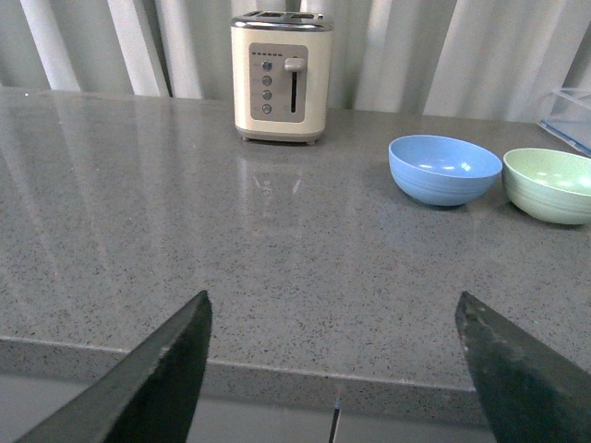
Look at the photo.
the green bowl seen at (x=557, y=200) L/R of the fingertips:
Right.
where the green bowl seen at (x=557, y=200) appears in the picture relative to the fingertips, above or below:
Above.
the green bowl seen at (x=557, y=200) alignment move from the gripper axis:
Right: 27.1 centimetres, down: 10.1 centimetres.
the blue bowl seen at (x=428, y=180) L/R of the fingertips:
Right.
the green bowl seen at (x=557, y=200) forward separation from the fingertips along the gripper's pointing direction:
27.4 centimetres.
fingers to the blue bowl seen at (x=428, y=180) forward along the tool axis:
30.1 centimetres.
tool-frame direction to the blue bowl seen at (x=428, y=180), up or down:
Down.
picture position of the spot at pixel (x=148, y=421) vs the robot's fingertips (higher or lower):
Lower.
